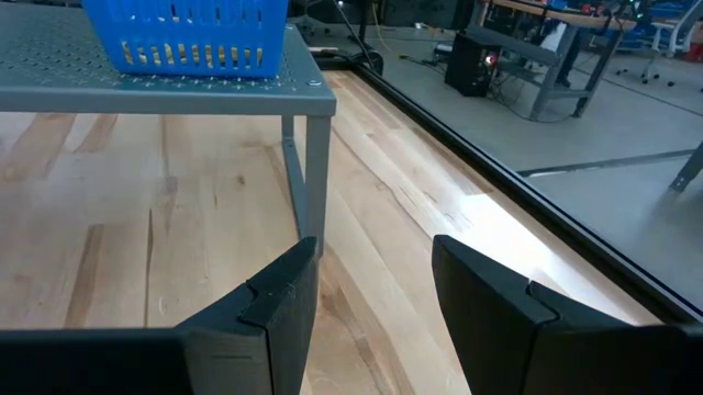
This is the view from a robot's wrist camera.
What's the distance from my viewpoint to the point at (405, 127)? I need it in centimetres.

53.3 centimetres

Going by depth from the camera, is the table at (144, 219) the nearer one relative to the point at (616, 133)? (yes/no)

Yes

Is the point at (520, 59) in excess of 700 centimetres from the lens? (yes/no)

No

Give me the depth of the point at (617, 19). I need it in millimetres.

2790 millimetres

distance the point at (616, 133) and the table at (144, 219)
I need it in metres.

3.704 metres

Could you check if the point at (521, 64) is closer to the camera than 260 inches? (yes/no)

Yes

